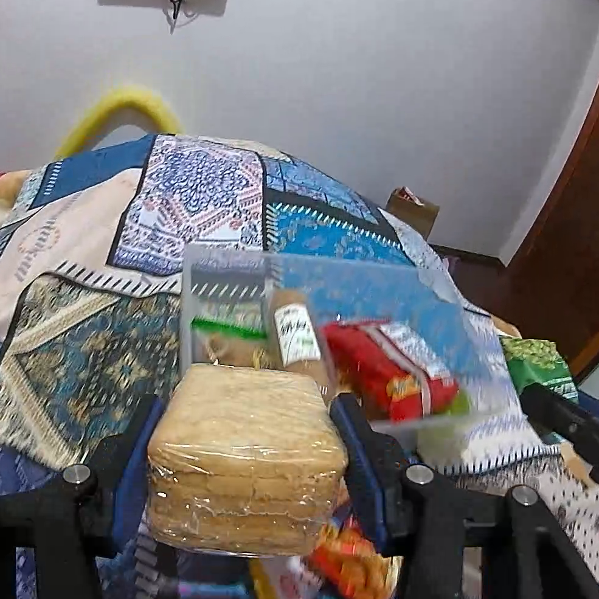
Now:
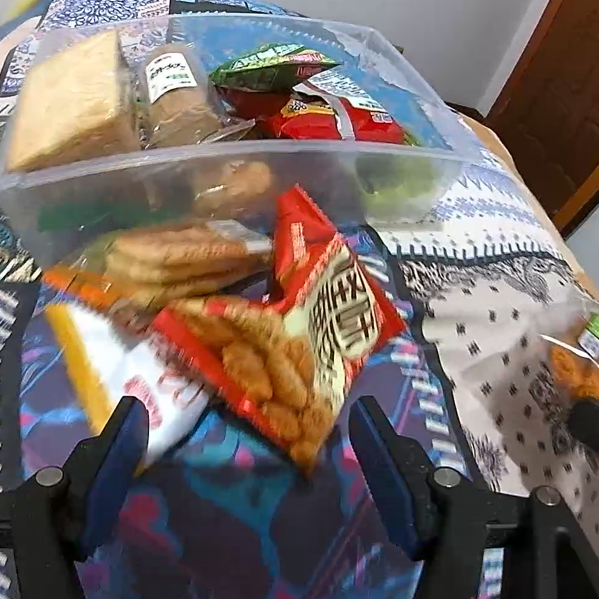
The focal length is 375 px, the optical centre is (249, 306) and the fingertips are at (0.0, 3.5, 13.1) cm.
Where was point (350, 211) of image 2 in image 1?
[408, 443]
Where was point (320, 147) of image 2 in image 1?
[407, 424]
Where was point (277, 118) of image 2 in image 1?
[384, 396]
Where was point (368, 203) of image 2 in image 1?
[419, 435]
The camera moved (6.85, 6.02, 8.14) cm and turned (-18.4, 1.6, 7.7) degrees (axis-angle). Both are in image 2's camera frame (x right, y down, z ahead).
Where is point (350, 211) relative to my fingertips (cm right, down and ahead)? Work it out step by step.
Match in image 1: (408, 443)
Lens distortion: too large to triangulate
Depth by eye ~ 20.5 cm
Right of the camera ~ 5.8 cm
Down from the camera ~ -5.5 cm
Offset = (right, down, depth) - fingertips = (5.8, -5.5, 20.5) - (0.0, 3.5, 13.1) = (5.8, -9.0, 7.4) cm
If I closed now, would that point be between the fingertips? no
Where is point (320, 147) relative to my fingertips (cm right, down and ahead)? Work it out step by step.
Match in image 1: (407, 424)
Lens distortion: too large to triangulate
Depth by eye ~ 15.0 cm
Right of the camera ~ 3.1 cm
Down from the camera ~ -6.9 cm
Offset = (right, down, depth) - fingertips = (3.1, -6.9, 15.0) - (0.0, 3.5, 13.1) = (3.1, -10.4, 1.9) cm
If I closed now, would that point be between the fingertips? no
